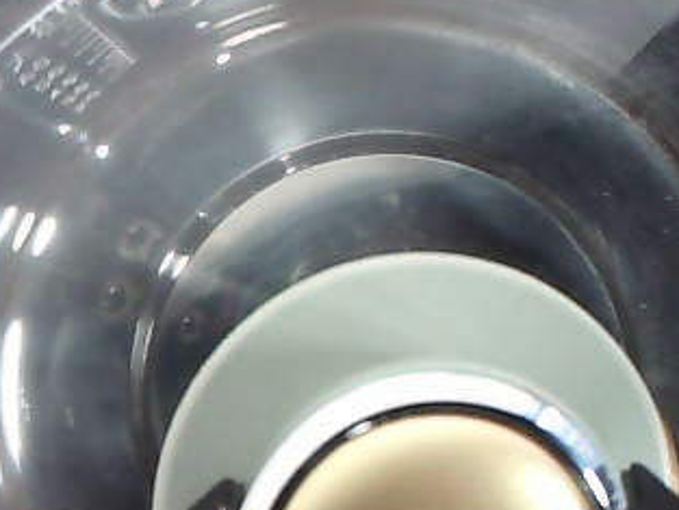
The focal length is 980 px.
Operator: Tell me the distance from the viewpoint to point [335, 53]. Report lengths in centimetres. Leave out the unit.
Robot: 24.2
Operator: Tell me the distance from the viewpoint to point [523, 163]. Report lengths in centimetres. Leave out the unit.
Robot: 27.0
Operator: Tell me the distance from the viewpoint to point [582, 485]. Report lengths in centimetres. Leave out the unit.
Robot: 10.6
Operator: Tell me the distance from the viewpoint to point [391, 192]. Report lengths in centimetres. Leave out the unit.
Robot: 27.3
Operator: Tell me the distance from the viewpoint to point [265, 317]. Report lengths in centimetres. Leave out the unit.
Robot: 13.7
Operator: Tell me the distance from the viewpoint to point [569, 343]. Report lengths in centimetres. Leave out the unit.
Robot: 13.8
